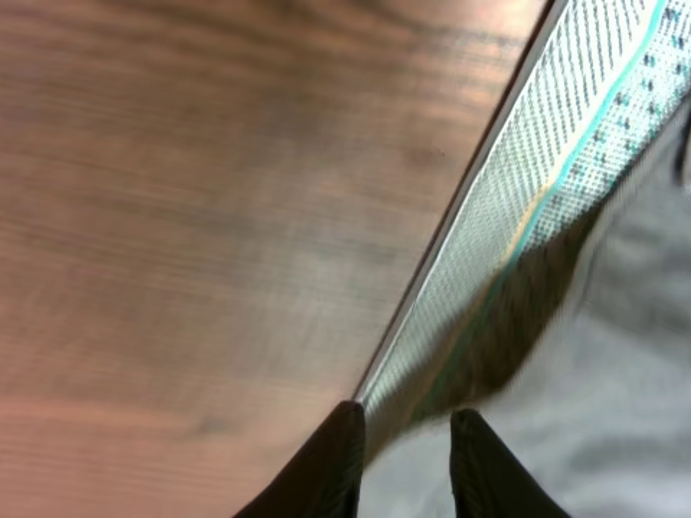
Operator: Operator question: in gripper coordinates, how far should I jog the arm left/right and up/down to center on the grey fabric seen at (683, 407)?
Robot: Right by 10.4 cm, down by 5.5 cm
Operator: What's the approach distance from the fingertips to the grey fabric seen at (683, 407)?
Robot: 6.2 cm
